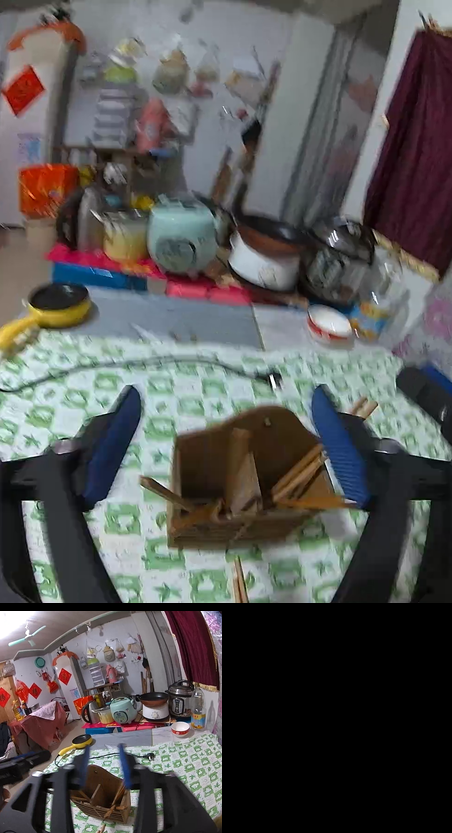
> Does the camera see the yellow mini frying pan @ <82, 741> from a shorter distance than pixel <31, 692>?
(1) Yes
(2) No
(1)
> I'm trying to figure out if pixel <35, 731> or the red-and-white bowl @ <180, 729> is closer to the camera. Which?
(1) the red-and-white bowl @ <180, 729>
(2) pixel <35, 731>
(1)
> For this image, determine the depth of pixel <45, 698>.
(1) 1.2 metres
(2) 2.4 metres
(2)
